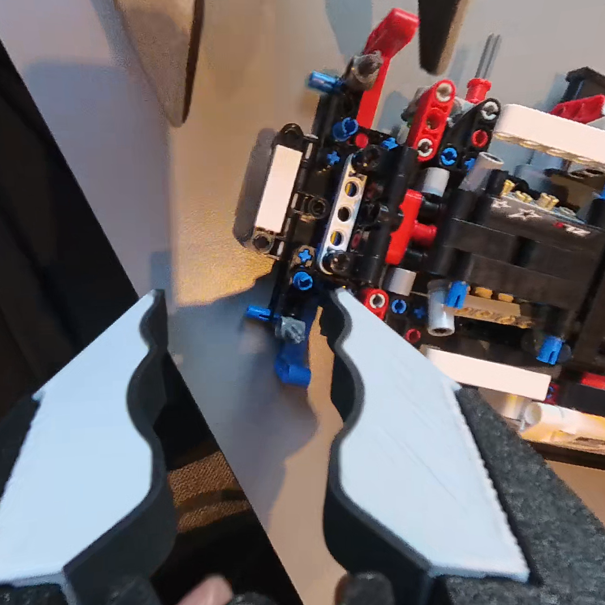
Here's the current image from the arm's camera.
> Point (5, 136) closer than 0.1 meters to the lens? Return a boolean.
false
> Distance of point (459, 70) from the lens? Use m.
Maybe 0.177 meters.
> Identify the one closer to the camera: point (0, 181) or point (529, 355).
Point (529, 355) is nearer.
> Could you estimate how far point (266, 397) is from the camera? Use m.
Looks like 0.175 meters.
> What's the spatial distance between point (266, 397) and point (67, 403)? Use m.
Just about 0.099 meters.
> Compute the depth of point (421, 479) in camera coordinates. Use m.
Somewhere near 0.075 meters.
